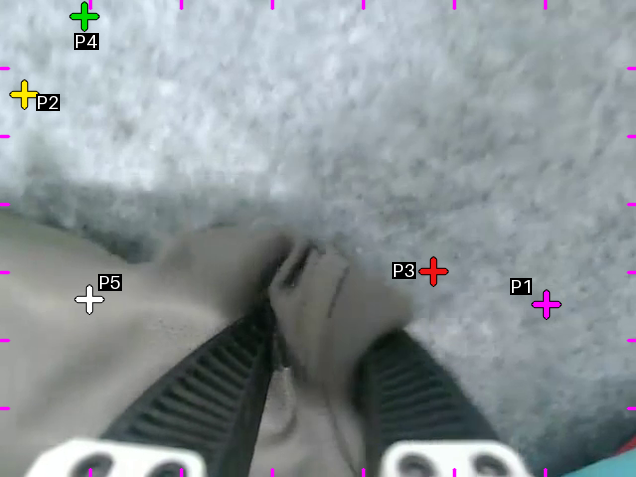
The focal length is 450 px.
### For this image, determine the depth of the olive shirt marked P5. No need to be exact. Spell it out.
eleven centimetres

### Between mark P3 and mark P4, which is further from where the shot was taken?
mark P3

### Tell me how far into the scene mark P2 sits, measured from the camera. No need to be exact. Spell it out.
ten centimetres

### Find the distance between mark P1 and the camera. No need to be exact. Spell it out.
twelve centimetres

